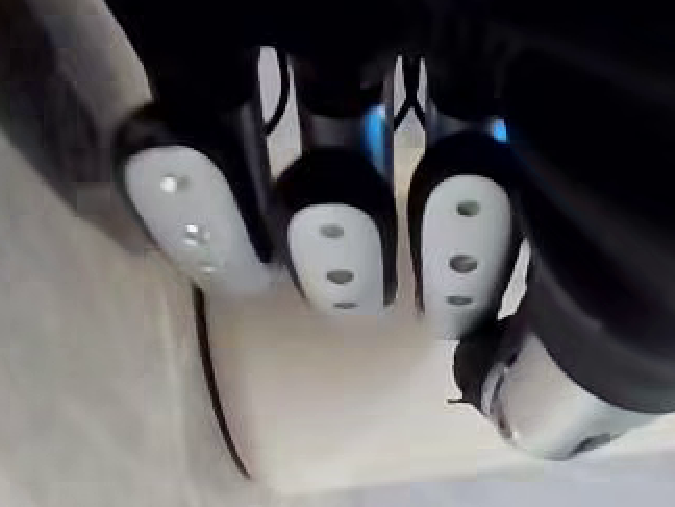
In this image, the depth of point [240, 443] is roughly 16 centimeters.
The camera's distance to point [455, 445] comes out to 15 centimeters.
Relative to the camera, point [151, 303] sits at a depth of 14 centimeters.
